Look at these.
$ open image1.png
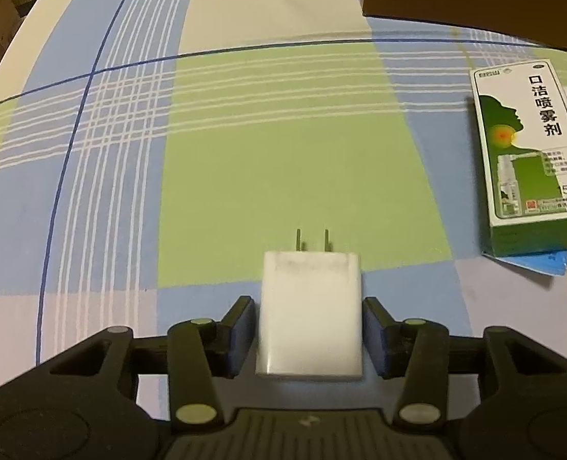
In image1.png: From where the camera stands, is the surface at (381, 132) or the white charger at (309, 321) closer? white charger at (309, 321)
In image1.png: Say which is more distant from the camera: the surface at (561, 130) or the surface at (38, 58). surface at (38, 58)
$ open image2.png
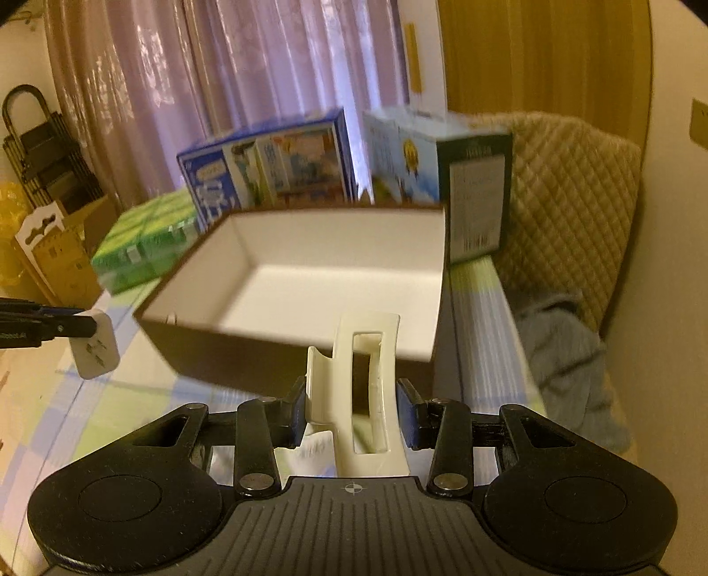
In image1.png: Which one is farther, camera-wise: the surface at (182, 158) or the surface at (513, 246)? surface at (182, 158)
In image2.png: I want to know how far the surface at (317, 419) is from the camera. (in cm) 12.2
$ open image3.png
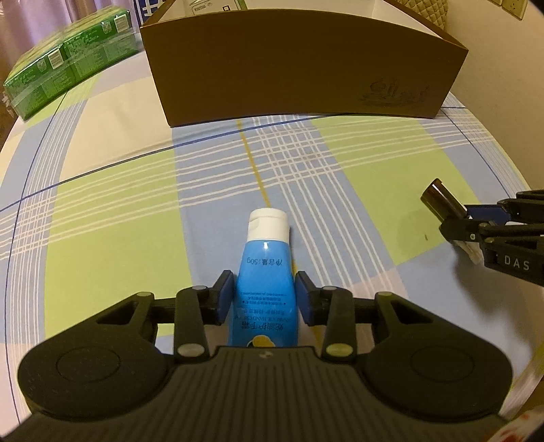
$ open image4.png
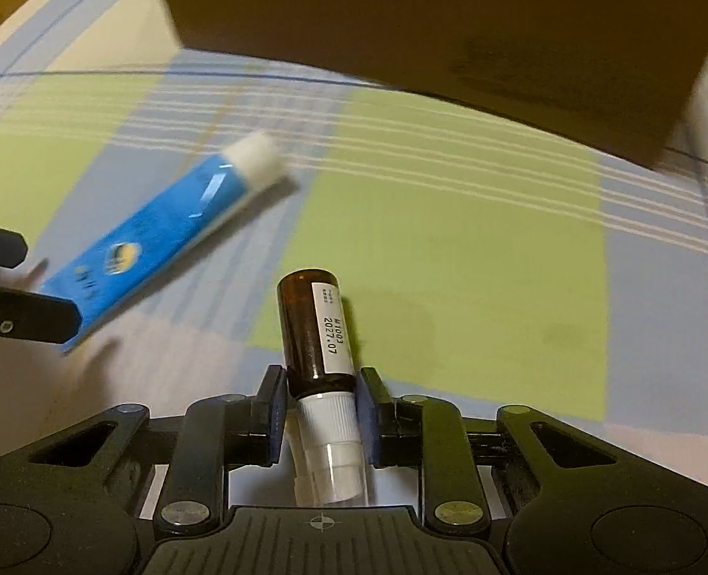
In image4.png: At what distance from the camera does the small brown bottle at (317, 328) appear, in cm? 14.6
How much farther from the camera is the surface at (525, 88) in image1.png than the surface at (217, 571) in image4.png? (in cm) 12.8
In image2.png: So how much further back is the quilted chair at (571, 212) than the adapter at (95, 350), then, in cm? 32.5
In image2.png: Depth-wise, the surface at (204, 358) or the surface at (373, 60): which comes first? surface at (204, 358)
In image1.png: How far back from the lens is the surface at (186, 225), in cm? 19.7
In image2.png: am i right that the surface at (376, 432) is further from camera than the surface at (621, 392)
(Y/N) N
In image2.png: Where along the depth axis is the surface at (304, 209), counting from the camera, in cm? 46.5
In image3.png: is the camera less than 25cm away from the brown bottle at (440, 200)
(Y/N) Y
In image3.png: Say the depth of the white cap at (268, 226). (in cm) 15.9
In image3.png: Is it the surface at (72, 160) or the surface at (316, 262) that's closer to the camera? surface at (316, 262)
